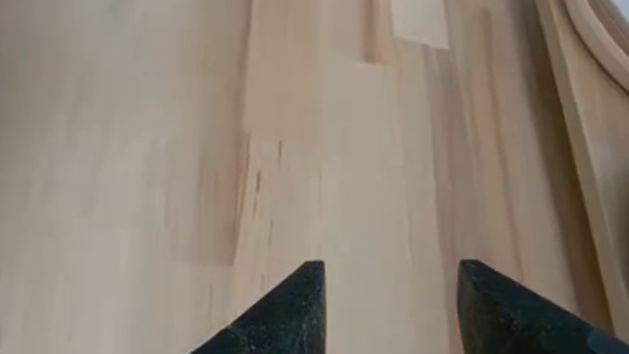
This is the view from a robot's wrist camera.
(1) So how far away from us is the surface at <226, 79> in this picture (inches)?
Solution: 11.4 inches
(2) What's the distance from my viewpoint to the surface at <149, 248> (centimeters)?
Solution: 23.8 centimeters
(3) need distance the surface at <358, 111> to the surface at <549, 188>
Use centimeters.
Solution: 13.3 centimeters
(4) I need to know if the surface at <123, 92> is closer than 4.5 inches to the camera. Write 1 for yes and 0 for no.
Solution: 0
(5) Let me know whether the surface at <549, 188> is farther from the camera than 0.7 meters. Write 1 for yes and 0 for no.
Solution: 0
